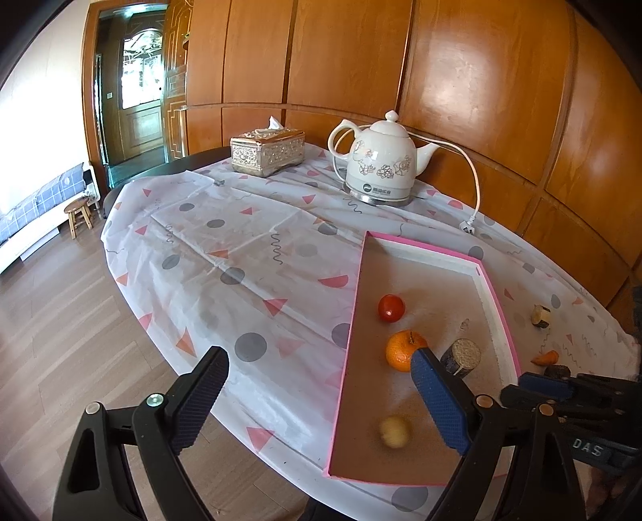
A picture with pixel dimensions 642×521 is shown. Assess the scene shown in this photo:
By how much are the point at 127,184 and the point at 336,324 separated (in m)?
0.543

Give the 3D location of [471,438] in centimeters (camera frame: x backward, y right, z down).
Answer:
(-5.2, 4.6, 4.8)

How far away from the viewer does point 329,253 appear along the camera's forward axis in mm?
343

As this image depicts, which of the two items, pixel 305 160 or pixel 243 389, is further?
pixel 305 160

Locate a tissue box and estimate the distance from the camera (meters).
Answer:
(267, 150), 0.510 meters

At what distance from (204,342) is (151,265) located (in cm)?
15.9

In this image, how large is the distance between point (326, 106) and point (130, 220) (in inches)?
23.22

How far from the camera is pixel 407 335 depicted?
20.2cm

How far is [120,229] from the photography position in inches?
13.61

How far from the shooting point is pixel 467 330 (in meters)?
0.255

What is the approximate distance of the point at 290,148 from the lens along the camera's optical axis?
1.852 ft

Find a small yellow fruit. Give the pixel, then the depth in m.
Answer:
[394, 431], 0.155 m

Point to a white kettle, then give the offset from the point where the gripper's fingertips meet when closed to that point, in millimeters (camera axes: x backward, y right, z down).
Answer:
(381,164), offset (-298, 121, -255)

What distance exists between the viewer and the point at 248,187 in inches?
19.24

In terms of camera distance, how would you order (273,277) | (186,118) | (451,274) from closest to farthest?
1. (273,277)
2. (451,274)
3. (186,118)

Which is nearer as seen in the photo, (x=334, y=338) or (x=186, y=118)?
(x=334, y=338)

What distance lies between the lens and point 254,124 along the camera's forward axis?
76.5 cm

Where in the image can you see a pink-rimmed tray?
(351, 361)

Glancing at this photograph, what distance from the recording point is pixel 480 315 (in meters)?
0.274

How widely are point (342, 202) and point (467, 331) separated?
0.316 meters

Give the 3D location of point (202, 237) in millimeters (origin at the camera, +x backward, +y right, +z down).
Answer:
(-344, -178, -63)
